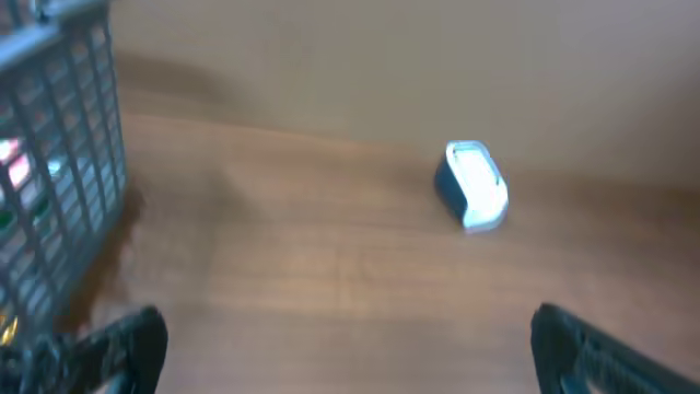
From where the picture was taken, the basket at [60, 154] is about 11.9 in away.
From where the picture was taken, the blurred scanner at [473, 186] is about 22.4 in away.
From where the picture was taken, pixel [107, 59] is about 14.0 in away.
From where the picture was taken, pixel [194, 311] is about 15.8 in away.
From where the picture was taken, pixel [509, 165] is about 30.3 in away.
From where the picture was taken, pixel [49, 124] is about 10.9 in away.
